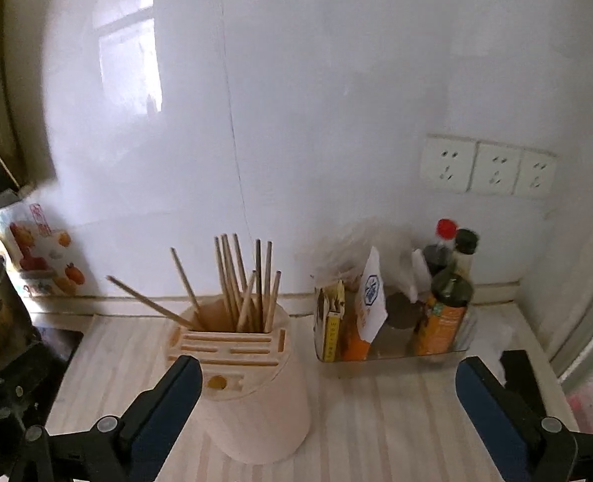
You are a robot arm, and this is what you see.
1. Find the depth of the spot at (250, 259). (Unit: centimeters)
52.6 centimeters
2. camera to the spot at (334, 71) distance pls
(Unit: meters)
0.347 meters
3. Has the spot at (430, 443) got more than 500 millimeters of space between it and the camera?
No
